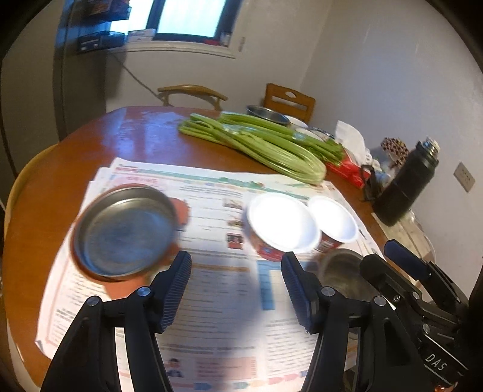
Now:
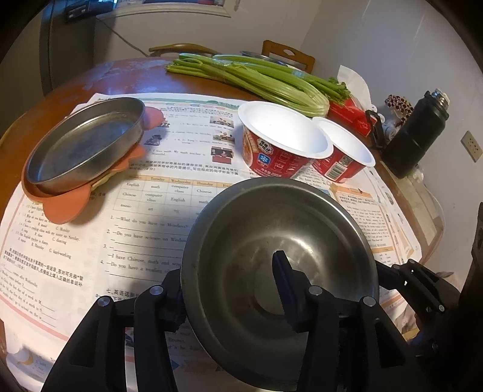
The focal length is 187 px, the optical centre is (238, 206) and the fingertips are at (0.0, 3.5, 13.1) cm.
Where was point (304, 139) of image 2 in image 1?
[297, 232]
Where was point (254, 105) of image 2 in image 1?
[259, 201]
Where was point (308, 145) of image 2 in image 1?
[300, 239]
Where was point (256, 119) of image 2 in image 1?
[260, 218]
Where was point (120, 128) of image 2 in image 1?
[154, 221]
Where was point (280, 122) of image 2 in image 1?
[279, 217]
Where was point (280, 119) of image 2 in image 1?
[279, 212]
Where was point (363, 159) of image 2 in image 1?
[347, 236]
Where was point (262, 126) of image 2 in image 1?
[264, 228]
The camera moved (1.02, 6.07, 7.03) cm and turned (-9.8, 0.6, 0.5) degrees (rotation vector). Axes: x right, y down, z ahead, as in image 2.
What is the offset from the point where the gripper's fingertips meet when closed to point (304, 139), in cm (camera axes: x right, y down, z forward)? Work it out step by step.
Same point in image 1: (297, 232)
Lens distortion: too large to triangulate
Depth ≈ 20.8 cm
Right of the camera ≈ 8.1 cm
Down from the camera ≈ -8.2 cm
Offset = (right, down, depth) − fingertips = (8.1, -8.2, 20.8) − (0.0, 3.5, 13.1) = (8.1, -11.7, 7.7) cm
Between the fingers? no
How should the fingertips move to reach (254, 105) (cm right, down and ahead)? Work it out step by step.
Same point in image 1: (259, 201)
Lens distortion: too large to triangulate
Depth ≈ 18.9 cm
Right of the camera ≈ 1.8 cm
Down from the camera ≈ -11.4 cm
Offset = (right, down, depth) − fingertips = (1.8, -11.4, 18.9) − (0.0, 3.5, 13.1) = (1.8, -14.9, 5.8) cm
Between the fingers? no
